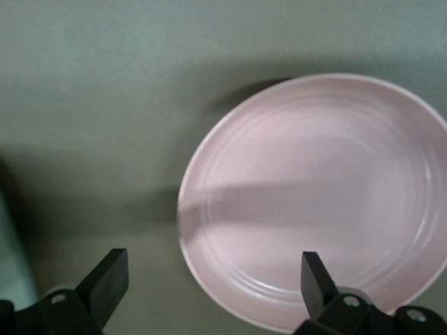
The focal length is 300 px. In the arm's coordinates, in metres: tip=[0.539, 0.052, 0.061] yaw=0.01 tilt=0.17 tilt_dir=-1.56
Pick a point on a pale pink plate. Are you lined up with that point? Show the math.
Pale pink plate: at (330, 199)
Where the gripper would land: (220, 217)
Gap right in the image ≈ 0.082 m
Gap up in the image ≈ 0.013 m
Image right, in the arm's axes = (cos(yaw), sin(yaw)) = (cos(0.01), sin(0.01)) = (1.000, 0.010)
Image up, in the arm's axes = (-sin(yaw), cos(yaw)) = (-0.010, 1.000)
Move = gap right × image right + gap up × image up = 0.082 × (1.000, 0.010) + 0.013 × (-0.010, 1.000) = (0.082, 0.014) m
Goal = tip + move = (0.539, 0.052) + (0.082, 0.014) = (0.621, 0.066) m
Distance to move = √(0.082² + 0.014²) = 0.083 m
Lined up (within 0.02 m)? 0.083 ≥ 0.02, so no
